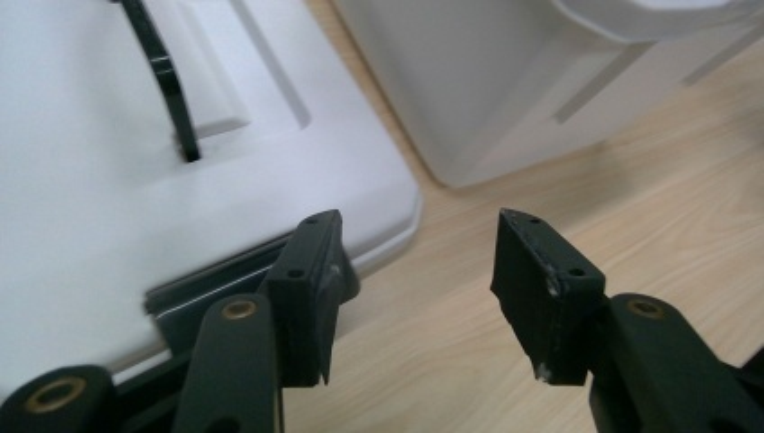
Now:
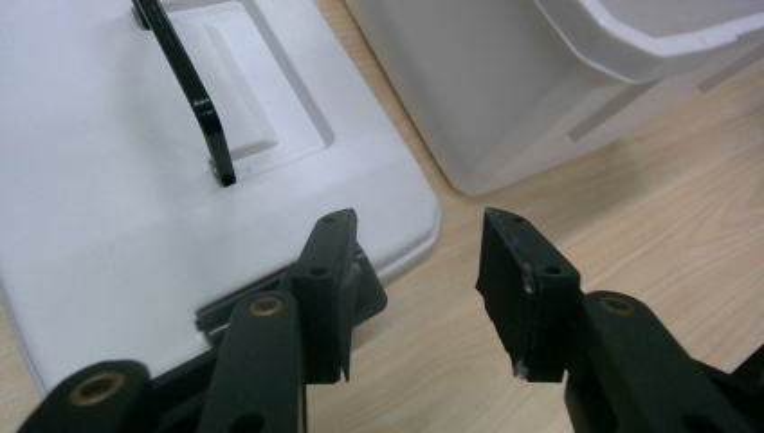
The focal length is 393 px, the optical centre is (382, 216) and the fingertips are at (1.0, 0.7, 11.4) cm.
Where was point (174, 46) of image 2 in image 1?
[138, 9]
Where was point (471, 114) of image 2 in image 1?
[453, 97]
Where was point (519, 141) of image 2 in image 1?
[503, 121]
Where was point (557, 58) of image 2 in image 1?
[544, 20]
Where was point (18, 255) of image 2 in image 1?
out of view
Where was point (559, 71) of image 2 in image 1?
[546, 33]
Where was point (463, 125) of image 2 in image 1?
[446, 110]
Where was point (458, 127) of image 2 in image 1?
[441, 113]
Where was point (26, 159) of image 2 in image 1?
out of view
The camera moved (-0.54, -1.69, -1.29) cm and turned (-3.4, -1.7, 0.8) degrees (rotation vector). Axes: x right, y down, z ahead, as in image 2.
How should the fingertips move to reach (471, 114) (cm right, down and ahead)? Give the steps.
Match in image 1: (453, 97)
Lens distortion: small
Without the rotation = (453, 97) rotated by (3.4, 1.7, -0.8) degrees = (465, 69)
Shift in y = 69 - 114 = -45 px
Pixels from centre = 69 - 216 = -147 px
Depth = (focal length * move down - pixels from centre * move ahead) / shift = (393 * (-1.69) - (-147) * (-1.29)) / (-45) = (-664.17 - 189.63) / (-45) = -853.8 / (-45) = 19.0 cm
Right of the camera = (x - centre x) * depth / focal length = (471 - 382) * 19.0 / 393 = 4.3 cm
Down from the camera = (y - centre y) * depth / focal length = (114 - 216) * 19.0 / 393 = -4.9 cm
Offset = (right, down, depth) - fingertips = (4.3, -4.9, 19.0) - (1.0, 0.7, 11.4) = (3.3, -5.6, 7.6) cm
Would the fingertips close on that exact spot? no
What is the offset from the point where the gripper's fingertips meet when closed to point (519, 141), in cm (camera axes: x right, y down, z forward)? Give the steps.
Match in image 1: (503, 121)
Lens distortion: small
Without the rotation = (503, 121) rotated by (3.4, 1.7, -0.8) degrees = (516, 93)
Shift in y = 93 - 141 = -48 px
Pixels from centre = 93 - 216 = -123 px
Depth = (focal length * move down - pixels from centre * move ahead) / shift = (393 * (-1.69) - (-123) * (-1.29)) / (-48) = (-664.17 - 158.67) / (-48) = -822.84 / (-48) = 17.1 cm
Right of the camera = (x - centre x) * depth / focal length = (519 - 382) * 17.1 / 393 = 6.0 cm
Down from the camera = (y - centre y) * depth / focal length = (141 - 216) * 17.1 / 393 = -3.3 cm
Offset = (right, down, depth) - fingertips = (6.0, -3.3, 17.1) - (1.0, 0.7, 11.4) = (5.0, -4.0, 5.7) cm
Would the fingertips close on that exact spot? no
